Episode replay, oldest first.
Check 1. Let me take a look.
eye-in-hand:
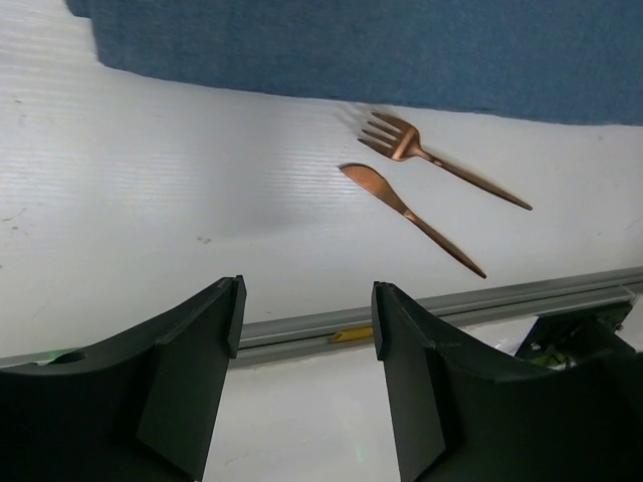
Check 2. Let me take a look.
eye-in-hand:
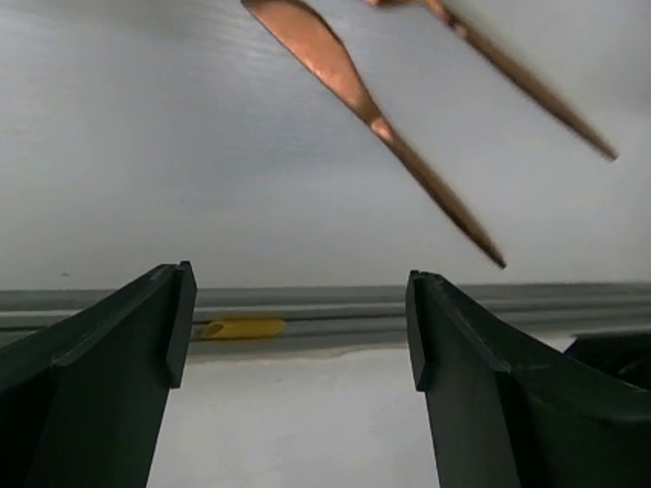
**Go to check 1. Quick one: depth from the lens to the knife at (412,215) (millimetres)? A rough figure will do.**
Approximately 318 millimetres

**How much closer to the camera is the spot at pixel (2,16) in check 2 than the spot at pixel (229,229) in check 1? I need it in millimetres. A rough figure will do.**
108 millimetres

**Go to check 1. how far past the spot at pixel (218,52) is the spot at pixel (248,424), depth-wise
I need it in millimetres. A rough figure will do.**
Approximately 192 millimetres

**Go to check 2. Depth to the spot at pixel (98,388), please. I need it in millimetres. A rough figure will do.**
Approximately 98 millimetres

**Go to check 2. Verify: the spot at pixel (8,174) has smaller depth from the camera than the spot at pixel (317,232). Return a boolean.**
True

